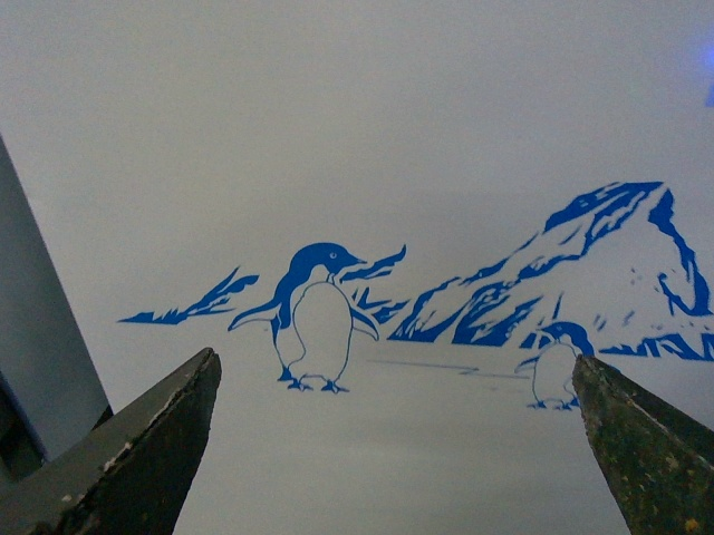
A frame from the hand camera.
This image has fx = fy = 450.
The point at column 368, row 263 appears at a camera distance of 25 cm.
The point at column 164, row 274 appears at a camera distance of 26 cm.
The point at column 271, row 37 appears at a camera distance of 20 cm.
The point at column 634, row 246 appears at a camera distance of 23 cm.
